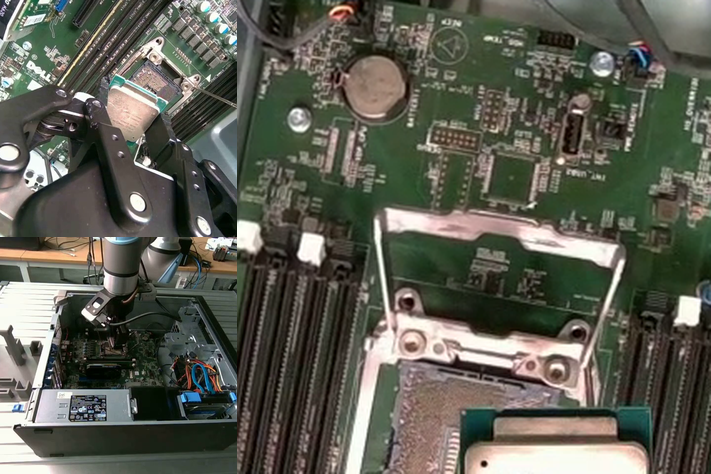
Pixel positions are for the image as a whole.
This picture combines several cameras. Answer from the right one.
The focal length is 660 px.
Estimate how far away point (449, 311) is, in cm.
21.4
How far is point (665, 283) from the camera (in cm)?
21.2
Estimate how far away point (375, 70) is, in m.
0.210
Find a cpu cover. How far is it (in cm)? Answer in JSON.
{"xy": [498, 230], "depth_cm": 20.8}
